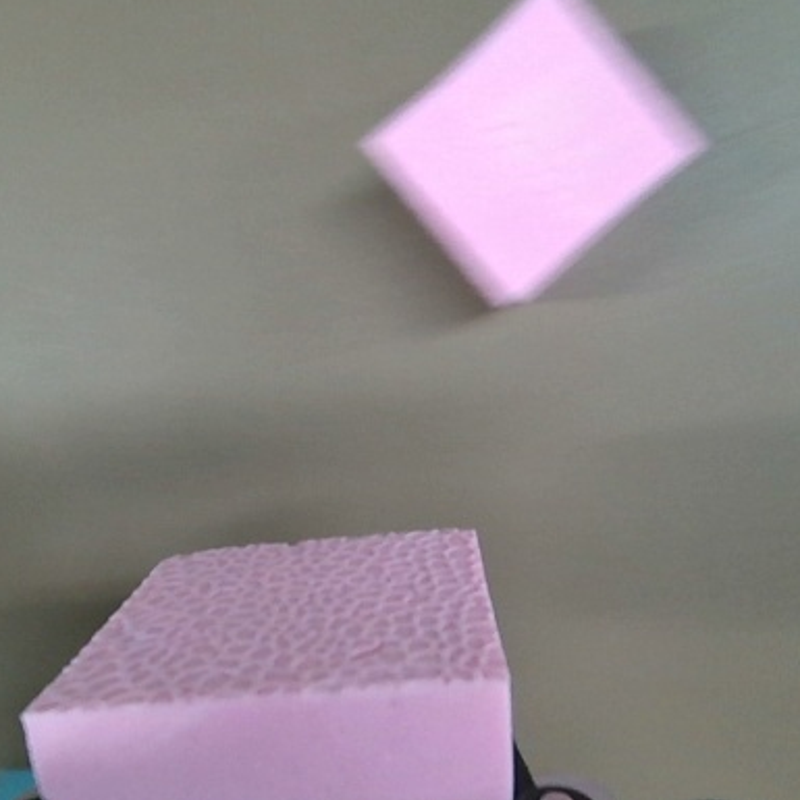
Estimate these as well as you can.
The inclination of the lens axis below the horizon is 81°.
